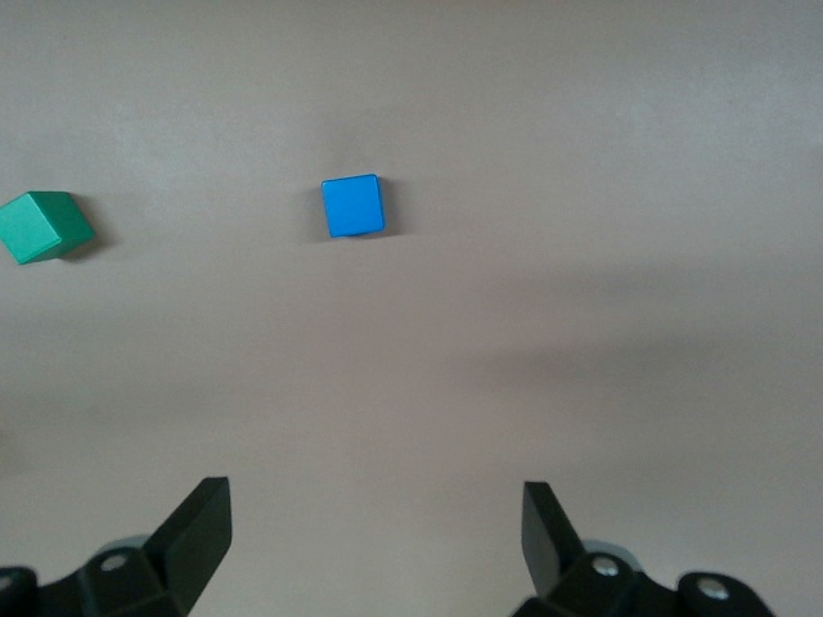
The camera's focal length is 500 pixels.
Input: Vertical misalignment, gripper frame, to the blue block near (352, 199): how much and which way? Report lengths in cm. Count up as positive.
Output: 12.4
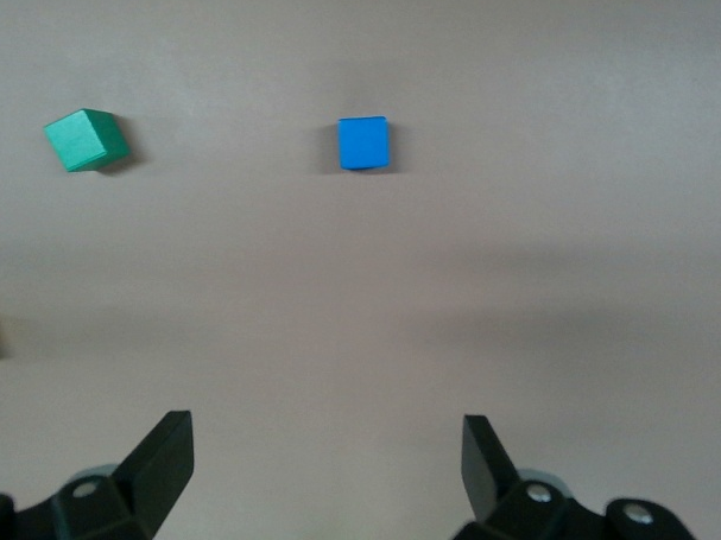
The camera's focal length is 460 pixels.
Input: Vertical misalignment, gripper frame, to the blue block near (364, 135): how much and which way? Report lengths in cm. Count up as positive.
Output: 14.6
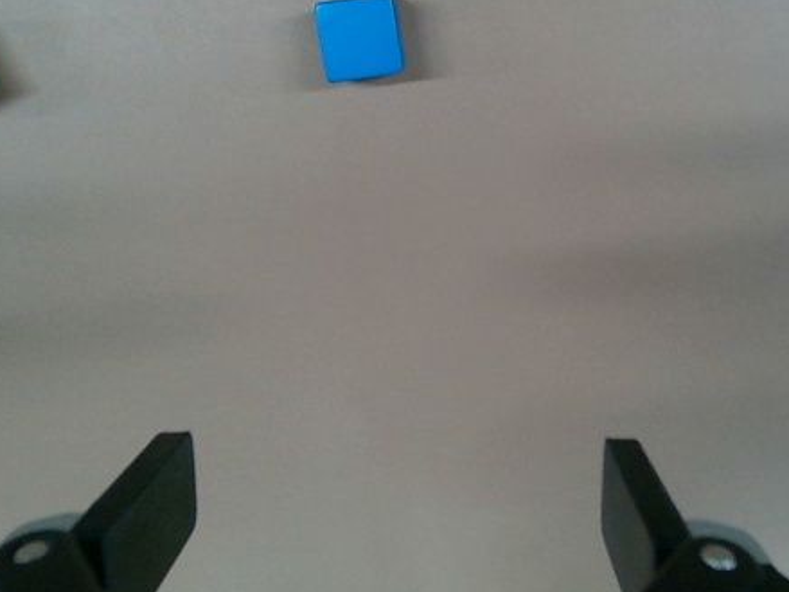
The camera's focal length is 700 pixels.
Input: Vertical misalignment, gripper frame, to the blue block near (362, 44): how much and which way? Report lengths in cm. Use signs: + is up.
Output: 12.4
